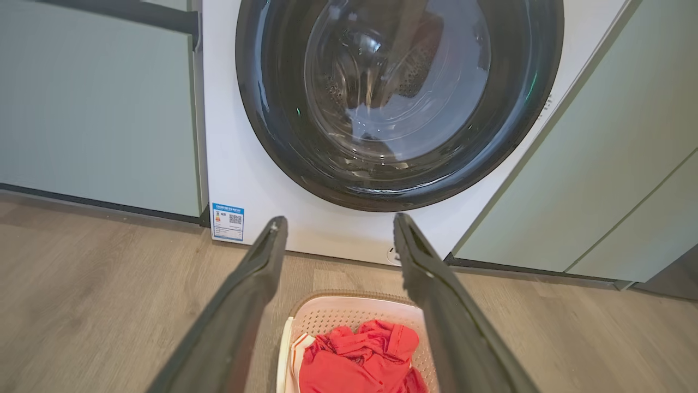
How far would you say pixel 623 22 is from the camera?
0.396 meters

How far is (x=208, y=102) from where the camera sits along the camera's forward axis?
43.0 centimetres

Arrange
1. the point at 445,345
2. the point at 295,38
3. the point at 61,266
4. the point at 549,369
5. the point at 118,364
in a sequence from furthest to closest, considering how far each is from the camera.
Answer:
the point at 549,369, the point at 61,266, the point at 118,364, the point at 295,38, the point at 445,345

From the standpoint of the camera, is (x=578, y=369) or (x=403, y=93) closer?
(x=403, y=93)

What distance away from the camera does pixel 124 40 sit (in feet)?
1.228

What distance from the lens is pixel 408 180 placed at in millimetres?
512

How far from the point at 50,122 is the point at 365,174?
0.572 metres

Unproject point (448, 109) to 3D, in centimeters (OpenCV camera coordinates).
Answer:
(17.8, -14.0, 46.8)

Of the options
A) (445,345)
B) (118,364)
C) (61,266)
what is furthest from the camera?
(61,266)

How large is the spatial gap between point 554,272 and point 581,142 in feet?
1.654

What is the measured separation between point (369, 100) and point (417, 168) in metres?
0.154

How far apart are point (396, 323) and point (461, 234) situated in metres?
0.276

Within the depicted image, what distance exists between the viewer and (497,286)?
0.810 metres

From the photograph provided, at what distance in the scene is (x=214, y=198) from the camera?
556 mm

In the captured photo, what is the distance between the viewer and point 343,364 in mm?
456

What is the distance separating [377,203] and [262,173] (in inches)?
9.14

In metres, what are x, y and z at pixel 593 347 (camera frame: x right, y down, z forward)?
(0.699, 0.452, 0.717)

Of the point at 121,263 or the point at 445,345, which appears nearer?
the point at 445,345

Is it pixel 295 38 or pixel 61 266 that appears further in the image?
pixel 61 266

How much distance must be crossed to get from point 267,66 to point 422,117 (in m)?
0.274

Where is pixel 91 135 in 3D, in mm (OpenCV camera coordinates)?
(-465, -97, 467)

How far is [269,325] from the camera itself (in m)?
0.540

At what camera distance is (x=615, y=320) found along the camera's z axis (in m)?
0.826
